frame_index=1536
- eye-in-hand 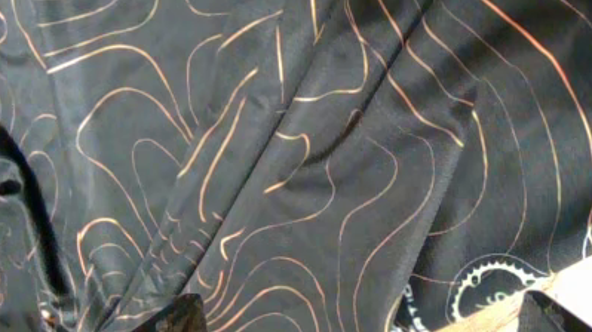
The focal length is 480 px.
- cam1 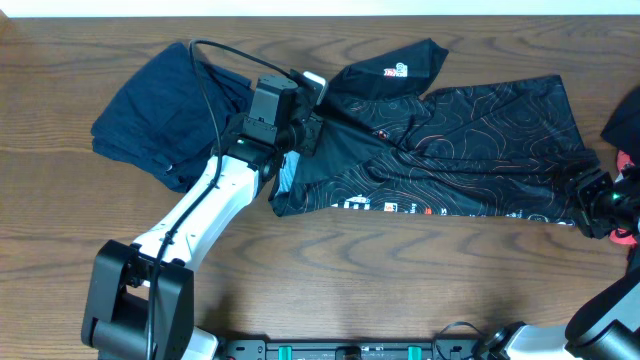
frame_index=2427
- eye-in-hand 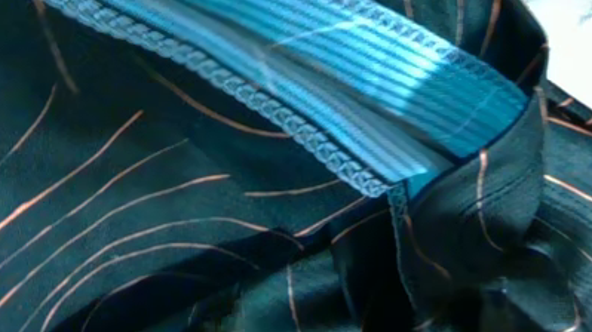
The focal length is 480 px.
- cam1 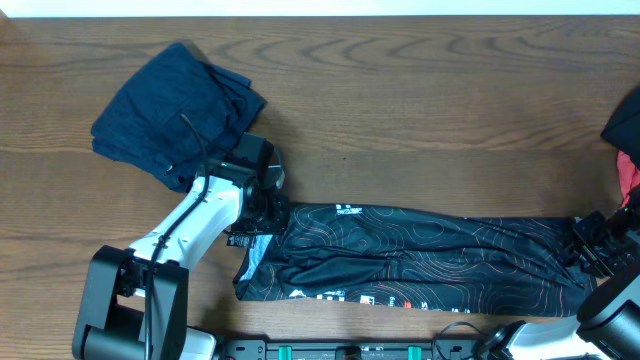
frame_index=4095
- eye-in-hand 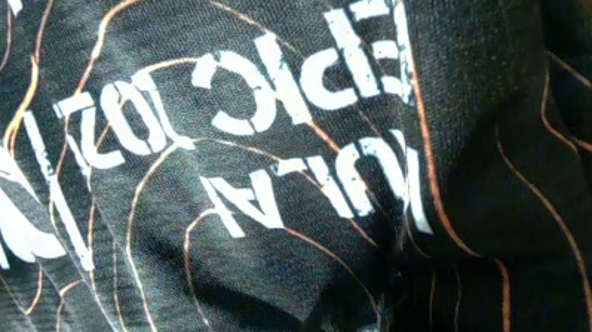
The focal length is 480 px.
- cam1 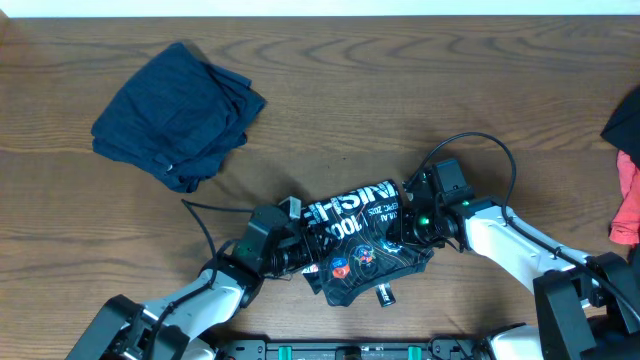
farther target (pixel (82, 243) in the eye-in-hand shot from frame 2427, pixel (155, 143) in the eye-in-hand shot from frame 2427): pixel (82, 243) in the eye-in-hand shot from frame 2427
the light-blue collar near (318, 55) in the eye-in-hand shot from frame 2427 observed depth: 9 cm
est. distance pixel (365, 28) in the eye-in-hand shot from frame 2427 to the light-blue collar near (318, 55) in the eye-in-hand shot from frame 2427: 1 cm
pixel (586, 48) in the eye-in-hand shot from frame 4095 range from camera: 7 cm
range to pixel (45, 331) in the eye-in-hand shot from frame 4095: 15 cm
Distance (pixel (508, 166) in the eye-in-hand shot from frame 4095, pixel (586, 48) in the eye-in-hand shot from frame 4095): 2 cm
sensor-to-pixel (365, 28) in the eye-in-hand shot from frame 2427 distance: 9 cm
